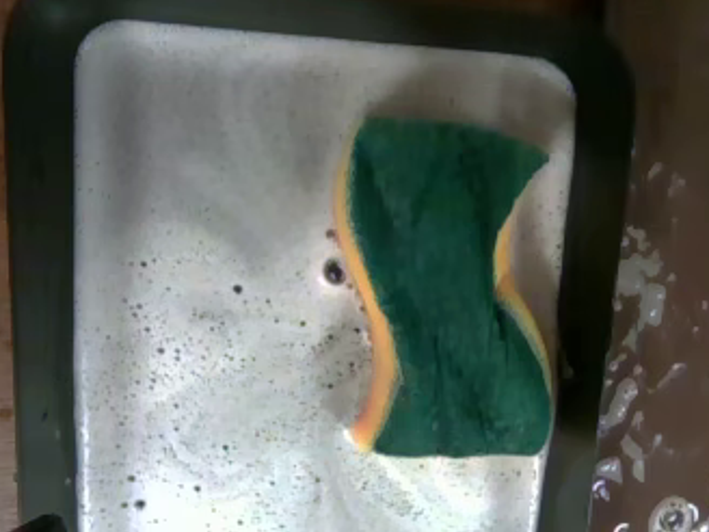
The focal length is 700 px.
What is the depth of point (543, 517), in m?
0.280
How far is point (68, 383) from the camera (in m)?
0.248
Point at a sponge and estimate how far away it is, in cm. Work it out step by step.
Location: (446, 290)
Edges: (440, 122), (448, 455)
Span in the image = sqrt((448 - 440)^2 + (455 - 122)^2) = 333 px
True span ≈ 11.5 cm
Distance from the camera = focal length * true span / span in the image = 700 * 11.5 / 333 = 24.2 cm
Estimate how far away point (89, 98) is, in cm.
23.5
